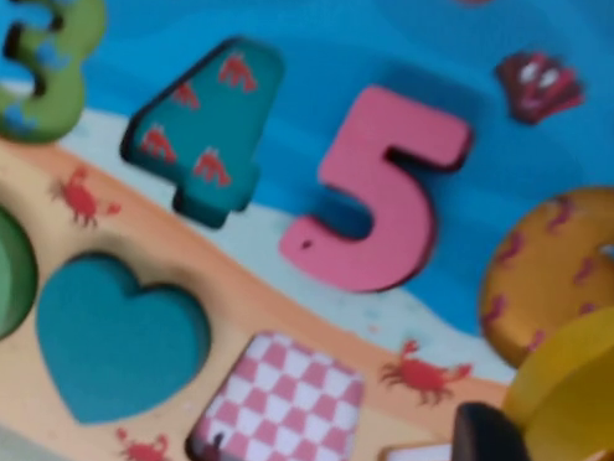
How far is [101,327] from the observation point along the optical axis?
16.8 centimetres

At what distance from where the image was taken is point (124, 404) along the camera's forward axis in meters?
0.17

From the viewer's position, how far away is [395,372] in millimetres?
165

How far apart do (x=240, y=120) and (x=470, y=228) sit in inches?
2.23

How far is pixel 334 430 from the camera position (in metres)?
0.17

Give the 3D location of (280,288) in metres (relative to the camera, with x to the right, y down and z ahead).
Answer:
(-0.006, 0.013, 0.167)

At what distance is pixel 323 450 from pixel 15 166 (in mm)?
99

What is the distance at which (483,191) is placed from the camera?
0.16 m

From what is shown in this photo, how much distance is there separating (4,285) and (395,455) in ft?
0.32

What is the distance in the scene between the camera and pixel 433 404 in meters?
0.16

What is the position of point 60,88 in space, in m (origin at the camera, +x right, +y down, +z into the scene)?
(-0.058, -0.034, 0.177)

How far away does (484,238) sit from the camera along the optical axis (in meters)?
0.16

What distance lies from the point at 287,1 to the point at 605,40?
67 millimetres

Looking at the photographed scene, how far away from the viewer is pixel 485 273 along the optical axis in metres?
0.16

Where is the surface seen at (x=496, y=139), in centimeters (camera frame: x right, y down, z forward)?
(4.0, -1.9, 16.0)

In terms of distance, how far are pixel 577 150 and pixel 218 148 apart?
77mm

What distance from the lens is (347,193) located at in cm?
16.1
